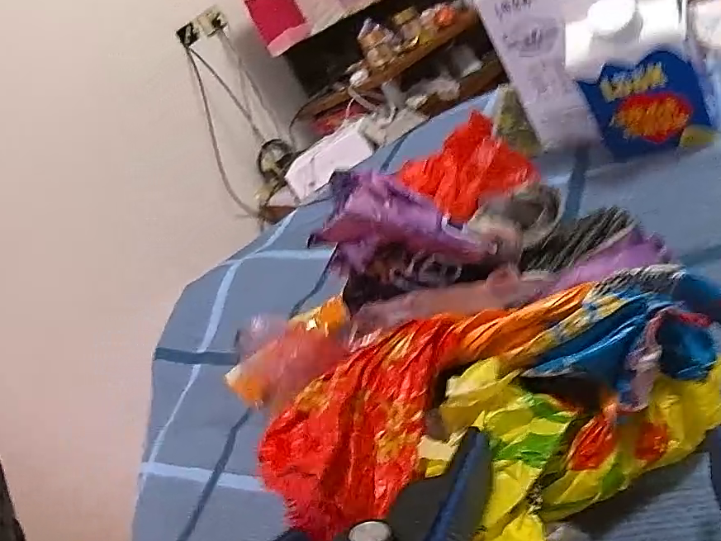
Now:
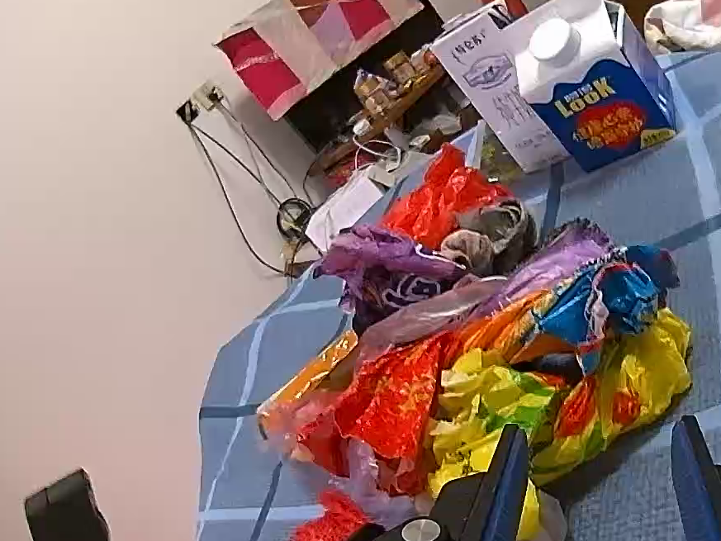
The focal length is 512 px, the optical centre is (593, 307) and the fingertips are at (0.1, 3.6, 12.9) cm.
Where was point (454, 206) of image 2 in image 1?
[480, 181]
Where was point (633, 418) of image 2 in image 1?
[660, 453]
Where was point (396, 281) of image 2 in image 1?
[408, 257]
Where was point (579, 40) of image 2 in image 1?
[642, 21]
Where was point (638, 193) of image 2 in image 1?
[675, 193]
